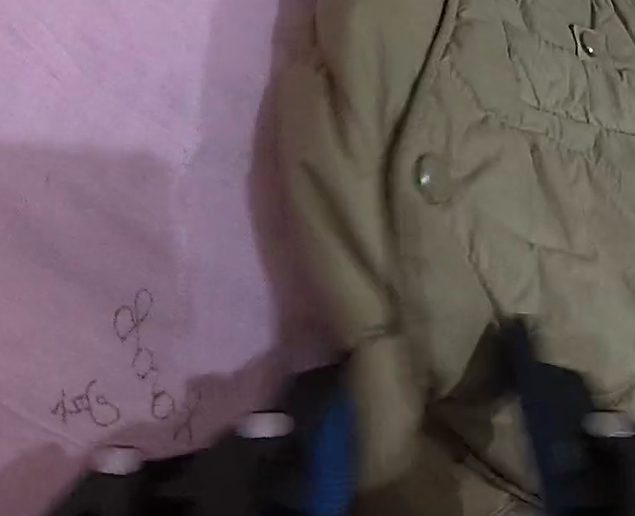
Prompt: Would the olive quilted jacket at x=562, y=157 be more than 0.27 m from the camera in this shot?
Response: no

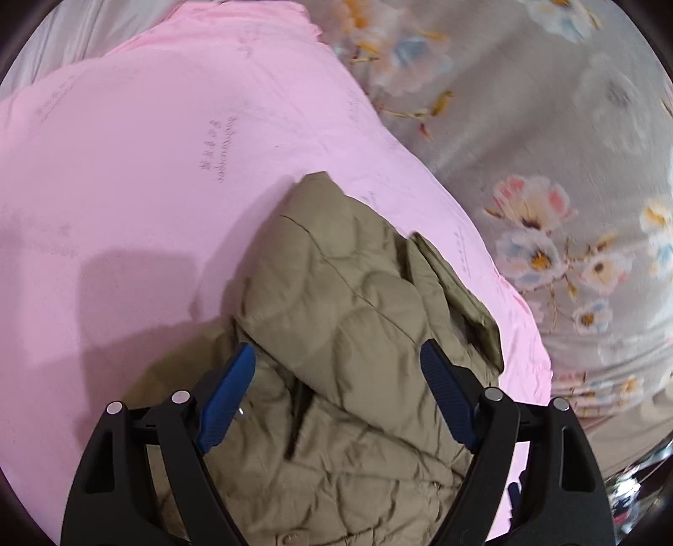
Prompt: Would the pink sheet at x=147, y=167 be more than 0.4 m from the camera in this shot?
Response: no

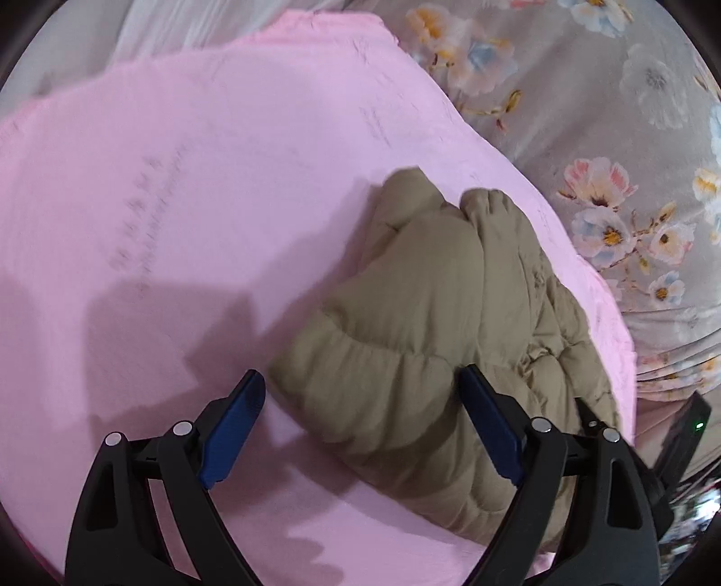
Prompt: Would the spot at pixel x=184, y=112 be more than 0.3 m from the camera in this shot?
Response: no

